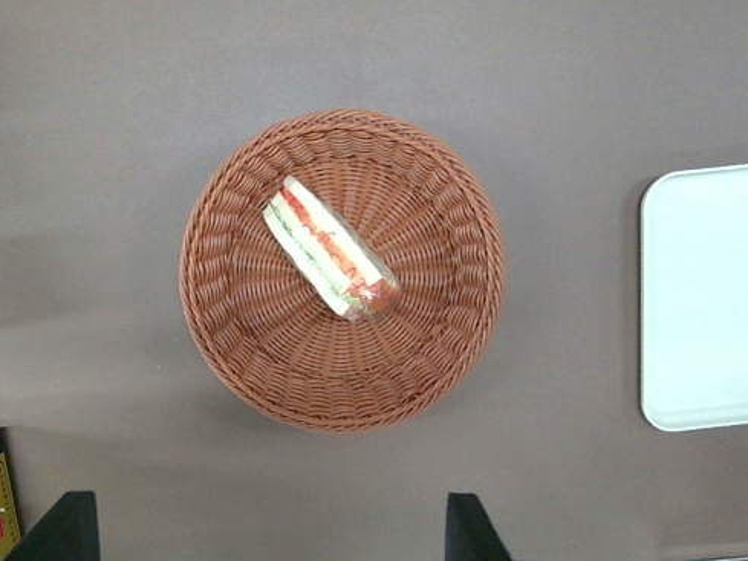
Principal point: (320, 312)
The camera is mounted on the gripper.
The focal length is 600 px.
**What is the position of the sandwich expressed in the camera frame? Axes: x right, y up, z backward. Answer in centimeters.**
[0.7, 5.1, -48.5]

